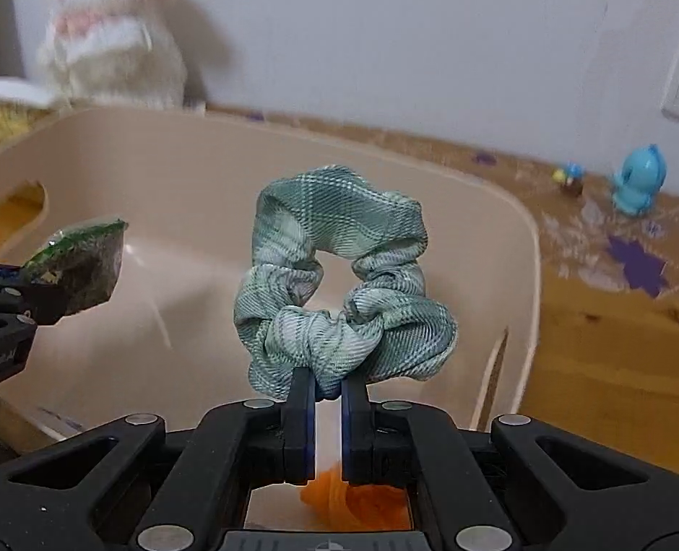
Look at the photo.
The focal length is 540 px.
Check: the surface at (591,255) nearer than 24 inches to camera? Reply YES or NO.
YES
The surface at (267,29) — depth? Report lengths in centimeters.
About 51.4 centimeters
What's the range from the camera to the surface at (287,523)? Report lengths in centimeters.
About 23.7 centimeters
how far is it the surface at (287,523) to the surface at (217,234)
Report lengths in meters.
About 0.189 meters
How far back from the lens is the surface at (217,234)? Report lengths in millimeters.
About 346 millimeters
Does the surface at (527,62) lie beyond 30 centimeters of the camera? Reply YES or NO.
YES
